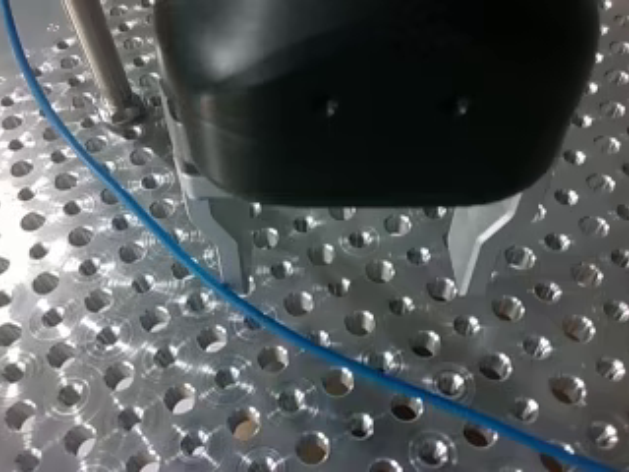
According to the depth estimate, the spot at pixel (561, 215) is 20.1 centimeters from the camera.
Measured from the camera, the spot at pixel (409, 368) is 17.1 centimeters away.
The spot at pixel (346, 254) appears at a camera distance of 19.6 centimeters.
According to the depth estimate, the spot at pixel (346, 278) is 19.0 centimeters from the camera.
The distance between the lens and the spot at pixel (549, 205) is 20.5 centimeters.
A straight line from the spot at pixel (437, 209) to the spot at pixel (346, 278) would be 4.0 centimeters long.
